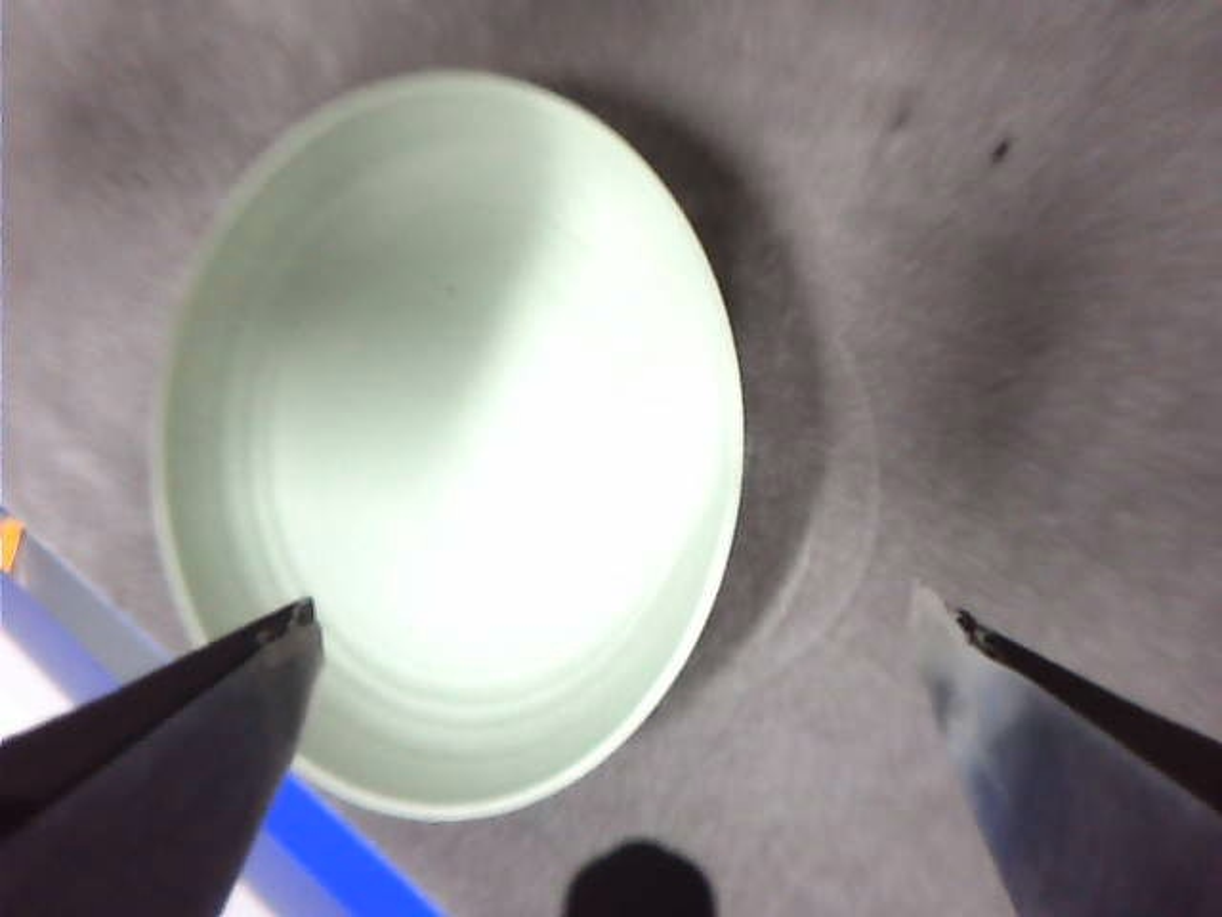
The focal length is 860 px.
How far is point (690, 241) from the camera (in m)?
0.198
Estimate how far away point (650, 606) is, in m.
0.215
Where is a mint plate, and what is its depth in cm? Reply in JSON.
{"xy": [461, 423], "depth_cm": 25.0}
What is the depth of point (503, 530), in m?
0.242
